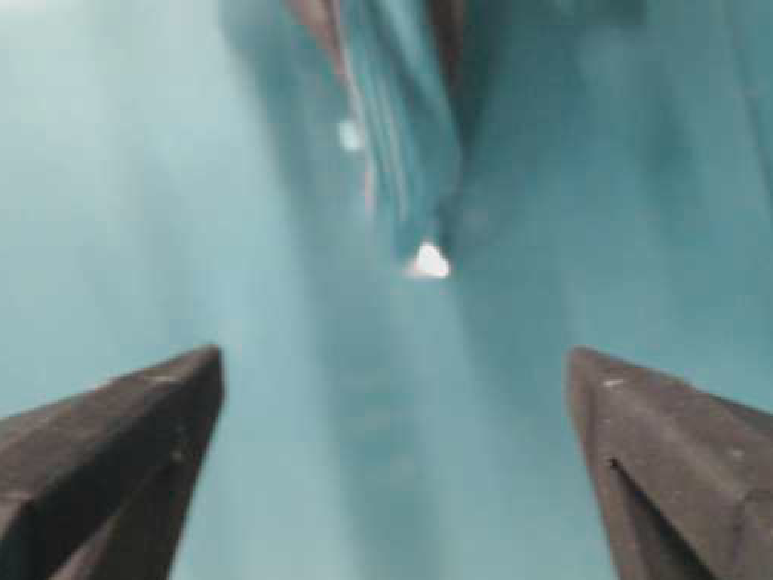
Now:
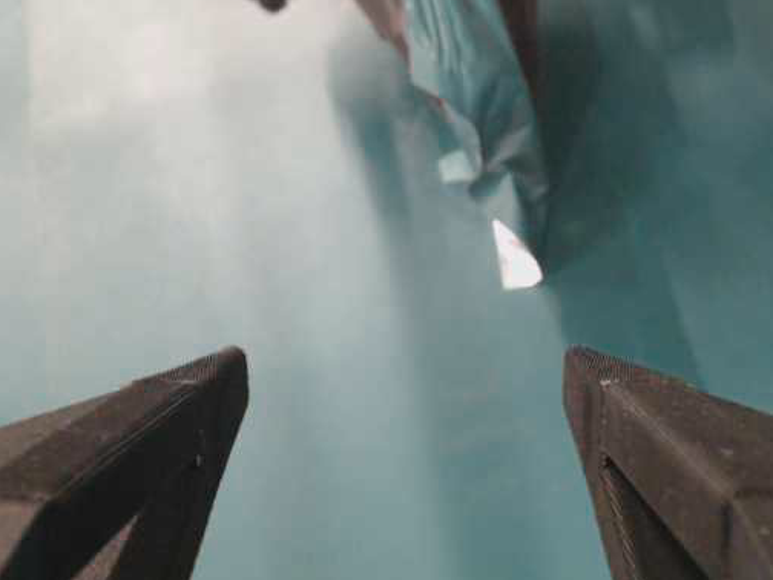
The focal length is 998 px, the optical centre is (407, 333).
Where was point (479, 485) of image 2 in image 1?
[382, 469]
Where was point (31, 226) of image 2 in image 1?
out of view
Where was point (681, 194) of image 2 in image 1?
[584, 184]
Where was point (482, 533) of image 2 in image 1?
[384, 514]
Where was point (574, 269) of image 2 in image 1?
[476, 262]
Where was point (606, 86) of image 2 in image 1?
[516, 55]
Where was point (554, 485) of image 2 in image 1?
[452, 471]
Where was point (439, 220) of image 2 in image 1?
[342, 193]
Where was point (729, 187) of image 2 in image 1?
[629, 181]
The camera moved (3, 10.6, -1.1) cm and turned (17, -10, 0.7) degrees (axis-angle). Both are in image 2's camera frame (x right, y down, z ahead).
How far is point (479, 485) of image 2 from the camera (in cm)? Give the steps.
Match in image 1: (382, 469)
Lens distortion: small
Without the rotation = (382, 469) rotated by (-17, 10, -0.7) degrees = (568, 797)
Shift in y = 797 − 485 = 312 px
Pixels from centre = 797 − 333 = 464 px
Depth = (focal length × move down − pixels from centre × move ahead) / shift = (998 × 10.6 − 464 × (-1.1)) / 312 = (10578.8 − (-510.4)) / 312 = 11089.2 / 312 = 35.5 cm
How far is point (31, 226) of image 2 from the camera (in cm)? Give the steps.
Match in image 1: out of view, so can't triangulate
Depth by eye ≈ 43.9 cm
